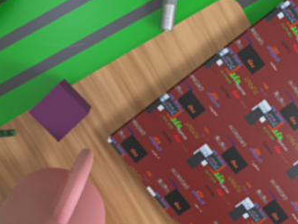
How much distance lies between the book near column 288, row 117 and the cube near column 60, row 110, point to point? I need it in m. 0.172 m
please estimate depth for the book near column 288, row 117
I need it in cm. 31.7 cm
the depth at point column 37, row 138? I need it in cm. 31.7 cm
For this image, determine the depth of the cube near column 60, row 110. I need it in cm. 28.3 cm
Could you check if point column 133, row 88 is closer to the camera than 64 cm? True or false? true
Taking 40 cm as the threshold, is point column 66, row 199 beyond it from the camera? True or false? false
